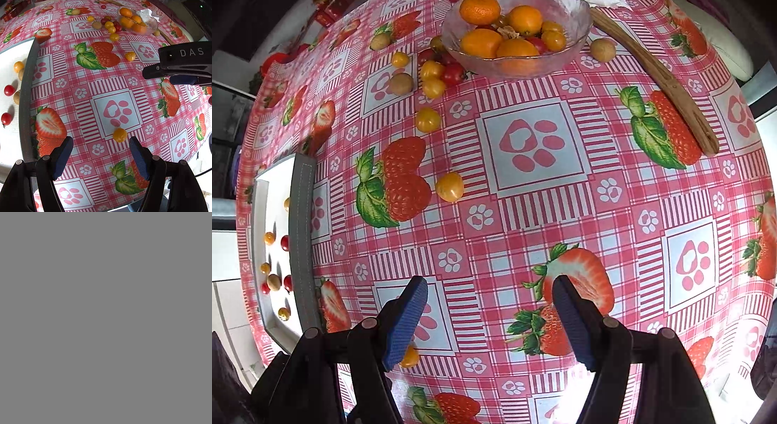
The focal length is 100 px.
what is distance between the point at (174, 110) and the yellow cherry tomato at (120, 135)
Answer in cm. Answer: Approximately 14.7 centimeters
Calculate the distance from the grey tray at (25, 91) to the point at (118, 50). Answer in cm. Answer: Approximately 19.7 centimeters
Measure the point at (114, 68) to the point at (98, 171), straight line. Answer in cm. Answer: Approximately 18.7 centimeters
Please report the distance between the lens and the grey tray at (25, 91). Answer in cm. Answer: Approximately 12.6 centimeters
Is the yellow cherry tomato at (120, 135) less than 35 centimeters from the camera? Answer: Yes
The point at (90, 56) to the point at (77, 84), how far? Answer in cm. Answer: Approximately 6.7 centimeters
